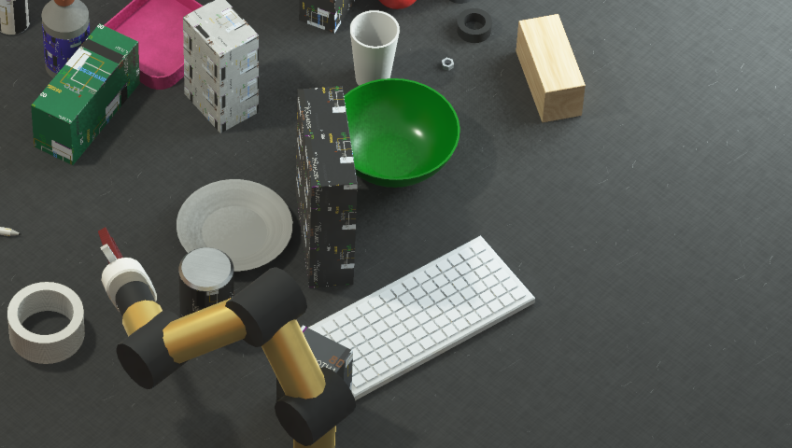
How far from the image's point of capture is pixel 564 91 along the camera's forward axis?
5190mm

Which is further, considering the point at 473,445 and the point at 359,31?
the point at 359,31

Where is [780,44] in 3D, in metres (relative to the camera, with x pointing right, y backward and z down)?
(0.561, -5.340, -0.262)

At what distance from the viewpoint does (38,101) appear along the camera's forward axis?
510.7 centimetres

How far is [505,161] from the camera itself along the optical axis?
518.8 cm

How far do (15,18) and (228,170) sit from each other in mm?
397

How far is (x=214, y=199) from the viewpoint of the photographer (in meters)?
5.116

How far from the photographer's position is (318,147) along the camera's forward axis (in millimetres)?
4904

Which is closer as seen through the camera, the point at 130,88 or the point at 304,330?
the point at 304,330

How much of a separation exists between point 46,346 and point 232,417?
0.268 m

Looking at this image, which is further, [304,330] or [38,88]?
[38,88]

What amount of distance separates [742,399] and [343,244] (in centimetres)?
58.0

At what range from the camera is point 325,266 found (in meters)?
5.005

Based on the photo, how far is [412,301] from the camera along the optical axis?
501.2 centimetres

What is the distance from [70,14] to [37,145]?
0.190 meters

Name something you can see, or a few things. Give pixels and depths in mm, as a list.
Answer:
- can (205, 279): 4906 mm

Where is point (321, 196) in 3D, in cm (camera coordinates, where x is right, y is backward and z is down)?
(-9.9, -488.0, -3.7)

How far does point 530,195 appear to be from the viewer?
5.152 m
